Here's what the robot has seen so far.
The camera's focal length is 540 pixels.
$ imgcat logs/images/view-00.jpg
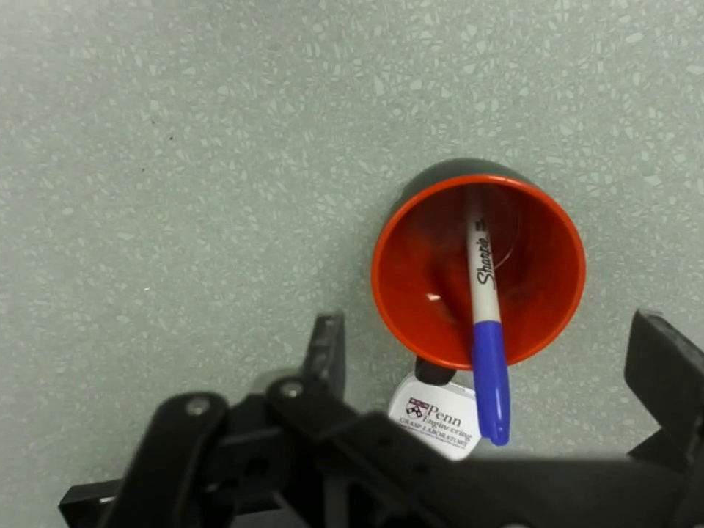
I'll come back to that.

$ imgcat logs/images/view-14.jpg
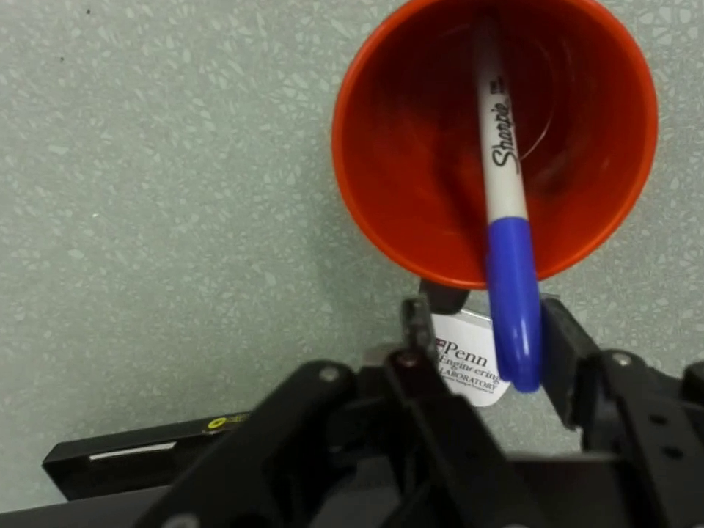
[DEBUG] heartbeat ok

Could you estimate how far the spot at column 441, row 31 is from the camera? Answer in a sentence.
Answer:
The depth of the spot at column 441, row 31 is 20.3 centimetres.
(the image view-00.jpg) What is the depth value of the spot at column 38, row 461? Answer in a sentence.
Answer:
The estimated depth of the spot at column 38, row 461 from the camera is 40.7 centimetres.
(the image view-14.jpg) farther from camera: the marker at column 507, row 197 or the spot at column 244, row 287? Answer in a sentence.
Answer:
Comparing how far the marker at column 507, row 197 and the spot at column 244, row 287 are from the camera, the farther is the spot at column 244, row 287.
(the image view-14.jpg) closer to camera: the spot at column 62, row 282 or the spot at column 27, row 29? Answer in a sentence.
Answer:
Measured from the camera, the closer of the spot at column 62, row 282 and the spot at column 27, row 29 is the spot at column 27, row 29.
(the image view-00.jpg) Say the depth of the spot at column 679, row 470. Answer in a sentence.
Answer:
The distance from the camera to the spot at column 679, row 470 comes out to 30.2 centimetres.
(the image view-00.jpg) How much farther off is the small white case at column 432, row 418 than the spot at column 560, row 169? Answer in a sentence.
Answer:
With the spot at column 560, row 169 set to zero depth, the small white case at column 432, row 418 sits at 4.8 centimetres.
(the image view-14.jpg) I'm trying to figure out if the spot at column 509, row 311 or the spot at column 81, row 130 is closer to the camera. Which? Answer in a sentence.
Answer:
Of the spot at column 509, row 311 and the spot at column 81, row 130, the one in front from the camera's view is the spot at column 509, row 311.
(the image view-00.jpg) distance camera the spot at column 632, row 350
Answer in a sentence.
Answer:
The scene depth at the spot at column 632, row 350 is 15.3 centimetres.
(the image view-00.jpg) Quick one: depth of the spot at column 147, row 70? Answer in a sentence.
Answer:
The camera sees the spot at column 147, row 70 at a depth of 29.5 centimetres.
